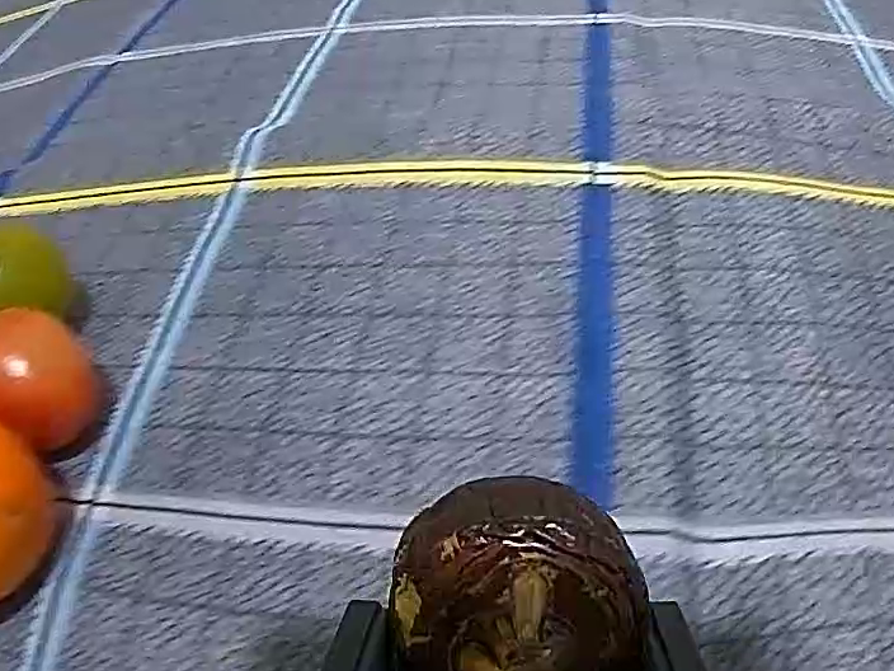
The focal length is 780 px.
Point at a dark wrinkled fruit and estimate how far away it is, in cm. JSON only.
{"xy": [518, 601], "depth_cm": 10.0}
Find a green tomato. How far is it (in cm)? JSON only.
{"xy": [4, 268], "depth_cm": 15.8}
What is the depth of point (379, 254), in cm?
19.1
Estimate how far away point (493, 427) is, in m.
0.157
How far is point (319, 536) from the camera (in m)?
0.144
